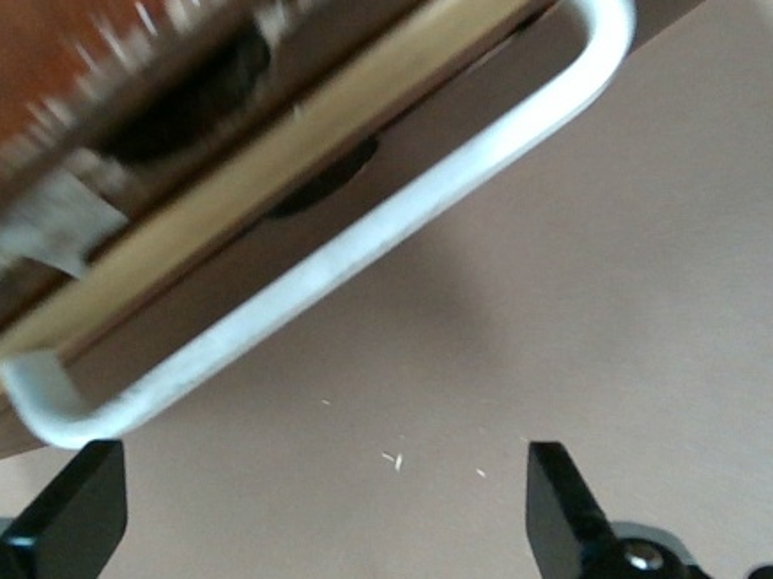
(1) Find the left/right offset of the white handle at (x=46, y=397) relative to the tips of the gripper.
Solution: 6.6 cm left to line up with the white handle at (x=46, y=397).
